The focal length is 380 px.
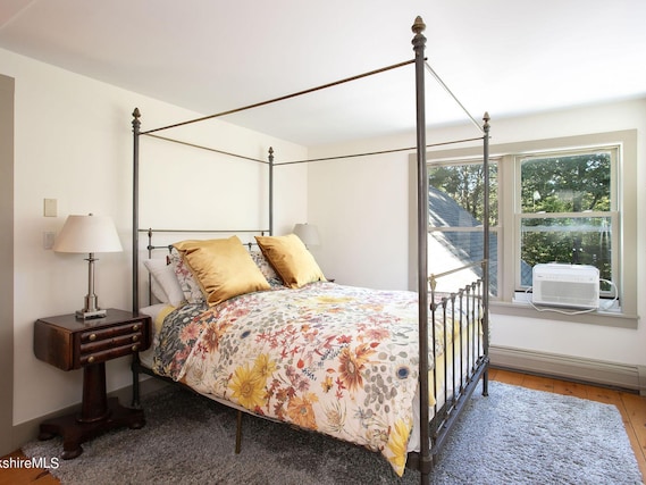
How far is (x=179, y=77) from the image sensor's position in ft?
8.31

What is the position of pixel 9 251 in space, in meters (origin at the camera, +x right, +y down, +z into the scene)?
(-1.75, 0.05, 2.20)

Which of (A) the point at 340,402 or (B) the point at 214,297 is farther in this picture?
(B) the point at 214,297

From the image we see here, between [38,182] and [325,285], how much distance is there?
2.02 m

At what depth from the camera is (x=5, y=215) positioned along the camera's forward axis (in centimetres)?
218

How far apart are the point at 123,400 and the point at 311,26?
8.85 feet

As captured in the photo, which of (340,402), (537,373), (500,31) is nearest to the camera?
(340,402)

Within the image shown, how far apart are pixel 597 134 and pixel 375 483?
3.01m

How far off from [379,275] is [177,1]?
2975mm

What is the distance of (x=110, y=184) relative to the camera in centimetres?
267

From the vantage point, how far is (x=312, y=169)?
14.7ft

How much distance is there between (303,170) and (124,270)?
2.34 metres

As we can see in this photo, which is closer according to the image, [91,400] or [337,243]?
[91,400]

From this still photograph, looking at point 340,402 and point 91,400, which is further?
point 91,400

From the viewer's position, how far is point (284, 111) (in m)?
3.21

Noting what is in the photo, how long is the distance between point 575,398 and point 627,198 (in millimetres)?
1574

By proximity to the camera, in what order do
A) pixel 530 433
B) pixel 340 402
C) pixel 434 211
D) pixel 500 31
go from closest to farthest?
pixel 340 402, pixel 500 31, pixel 530 433, pixel 434 211

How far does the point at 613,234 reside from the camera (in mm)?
3043

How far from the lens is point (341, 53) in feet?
7.16

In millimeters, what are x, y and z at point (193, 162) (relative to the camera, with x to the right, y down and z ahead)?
(-1071, -659, 3213)

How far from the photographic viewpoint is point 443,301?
187cm

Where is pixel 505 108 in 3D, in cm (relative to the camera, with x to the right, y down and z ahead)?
(149, -109, 306)

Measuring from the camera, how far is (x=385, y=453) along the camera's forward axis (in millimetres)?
1478
